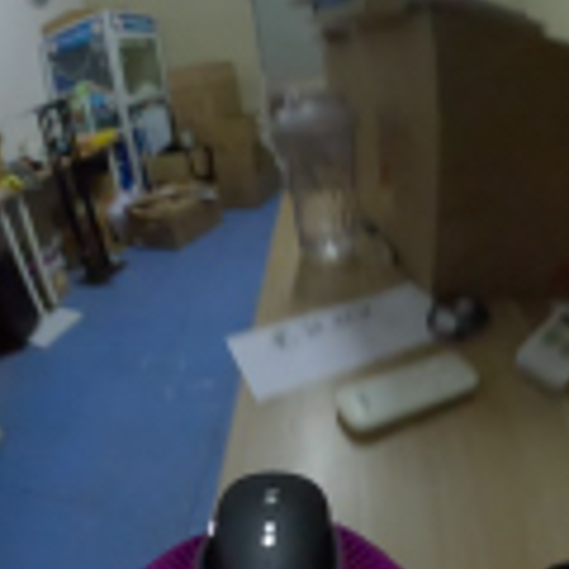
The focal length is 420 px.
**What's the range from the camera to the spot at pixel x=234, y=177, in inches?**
118.4 inches.

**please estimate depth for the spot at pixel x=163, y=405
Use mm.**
1344 millimetres.

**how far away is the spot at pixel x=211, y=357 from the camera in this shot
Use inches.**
61.2 inches.

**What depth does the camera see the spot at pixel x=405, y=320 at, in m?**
0.402 metres.

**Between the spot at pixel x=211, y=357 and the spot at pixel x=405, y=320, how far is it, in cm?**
124.4 centimetres.

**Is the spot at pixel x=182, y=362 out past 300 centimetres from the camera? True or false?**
False.

